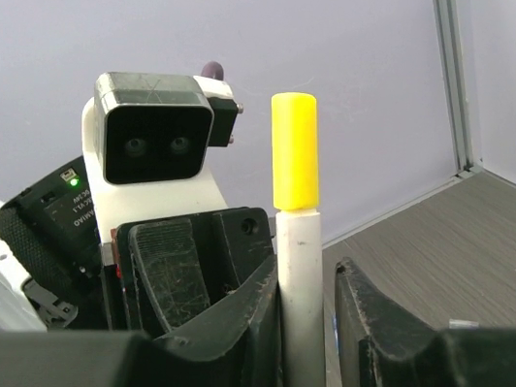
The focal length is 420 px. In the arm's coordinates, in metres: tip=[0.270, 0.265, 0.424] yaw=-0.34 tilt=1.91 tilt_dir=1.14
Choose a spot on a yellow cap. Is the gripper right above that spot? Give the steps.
Yellow cap: pixel (294, 106)
Spot straight below the gripper: below the picture
Offset right in the picture ≈ 0.013 m
Offset up in the picture ≈ -0.015 m (measured parallel to the ground, though from here the point appears above the landing spot)
Picture right, in the arm's axes = (cos(yaw), sin(yaw)) = (cos(-0.34), sin(-0.34)) = (0.943, -0.333)
Picture up, in the arm's axes = (-sin(yaw), cos(yaw)) = (0.333, 0.943)
Move = offset right × picture right + offset up × picture up = 0.013 × (0.943, -0.333) + (-0.015) × (0.333, 0.943) = (0.007, -0.018) m
Goal = tip + move = (0.270, 0.265) + (0.007, -0.018) = (0.277, 0.247) m
Length of the move = √(0.007² + (-0.018)²) = 0.019 m
Lined up (within 0.02 m)? 0.019 < 0.02, so yes
